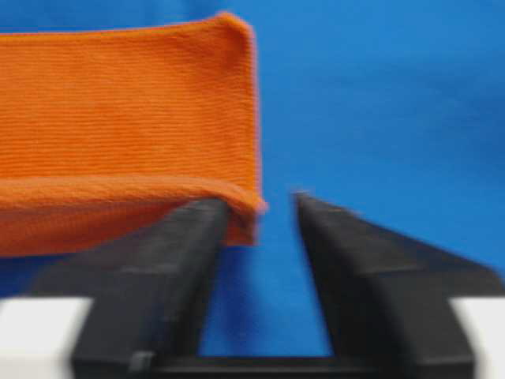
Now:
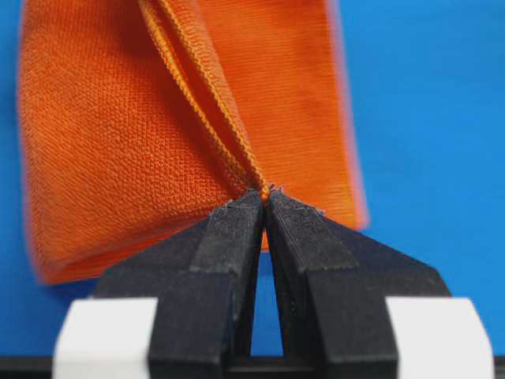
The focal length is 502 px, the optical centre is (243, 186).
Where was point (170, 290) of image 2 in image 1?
on the gripper
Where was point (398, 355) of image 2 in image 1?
on the gripper
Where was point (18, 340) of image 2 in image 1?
out of view
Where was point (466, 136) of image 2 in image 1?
hidden
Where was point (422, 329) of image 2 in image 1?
on the gripper
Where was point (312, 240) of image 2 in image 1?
on the gripper
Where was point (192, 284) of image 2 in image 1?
on the gripper
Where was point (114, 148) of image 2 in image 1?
out of view
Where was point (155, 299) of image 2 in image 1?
on the gripper
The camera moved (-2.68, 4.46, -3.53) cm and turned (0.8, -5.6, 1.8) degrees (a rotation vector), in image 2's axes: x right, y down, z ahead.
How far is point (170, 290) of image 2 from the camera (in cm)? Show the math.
Match in image 1: it moves with the camera, so can't triangulate
Depth by eye ≈ 8.7 cm
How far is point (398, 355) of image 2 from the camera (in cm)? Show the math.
Match in image 1: it moves with the camera, so can't triangulate
Depth by eye ≈ 6.8 cm
